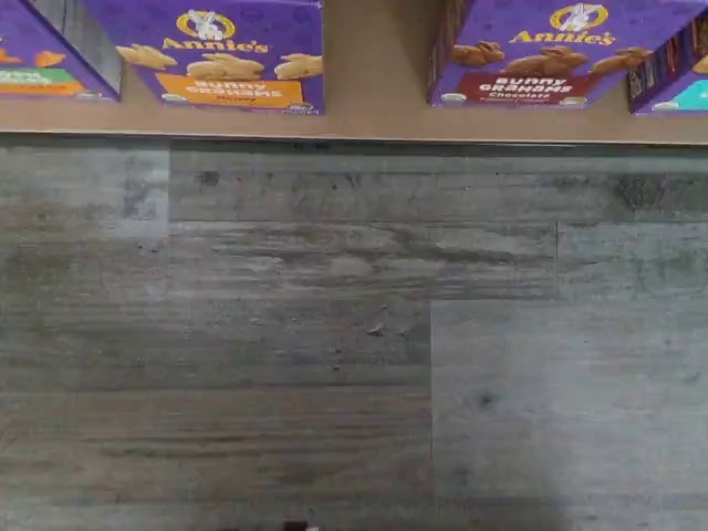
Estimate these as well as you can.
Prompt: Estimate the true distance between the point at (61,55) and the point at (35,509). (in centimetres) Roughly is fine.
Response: 40 cm

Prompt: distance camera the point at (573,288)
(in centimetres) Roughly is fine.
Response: 65 cm

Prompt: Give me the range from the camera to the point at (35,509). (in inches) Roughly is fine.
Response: 24 in

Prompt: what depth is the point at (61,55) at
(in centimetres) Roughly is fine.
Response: 46 cm

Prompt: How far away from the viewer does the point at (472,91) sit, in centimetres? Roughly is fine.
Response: 54 cm

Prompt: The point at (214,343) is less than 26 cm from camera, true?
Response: nope

